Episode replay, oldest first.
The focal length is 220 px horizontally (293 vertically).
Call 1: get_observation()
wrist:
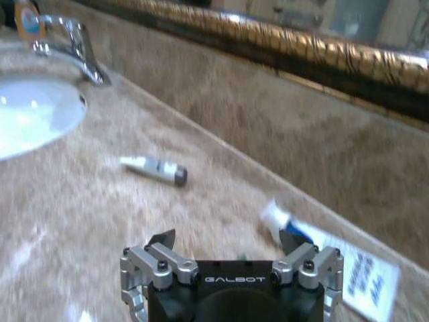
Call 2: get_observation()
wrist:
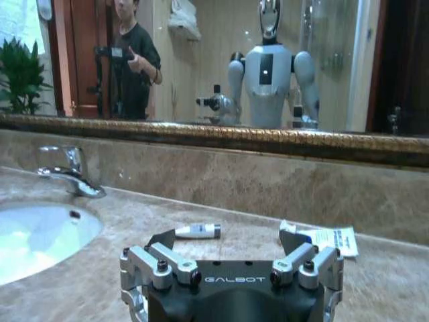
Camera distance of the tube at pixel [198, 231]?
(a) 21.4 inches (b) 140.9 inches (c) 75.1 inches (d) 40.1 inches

a

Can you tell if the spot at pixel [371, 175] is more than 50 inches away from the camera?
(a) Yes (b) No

b

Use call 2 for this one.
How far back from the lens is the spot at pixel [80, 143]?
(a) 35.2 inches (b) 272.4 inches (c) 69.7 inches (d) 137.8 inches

a

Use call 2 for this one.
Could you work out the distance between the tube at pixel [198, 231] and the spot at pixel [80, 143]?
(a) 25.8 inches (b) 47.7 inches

a

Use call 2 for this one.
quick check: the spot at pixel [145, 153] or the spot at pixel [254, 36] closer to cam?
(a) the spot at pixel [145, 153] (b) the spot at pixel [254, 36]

a

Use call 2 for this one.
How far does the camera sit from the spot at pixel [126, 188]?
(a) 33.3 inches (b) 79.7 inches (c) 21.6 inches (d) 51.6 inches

a

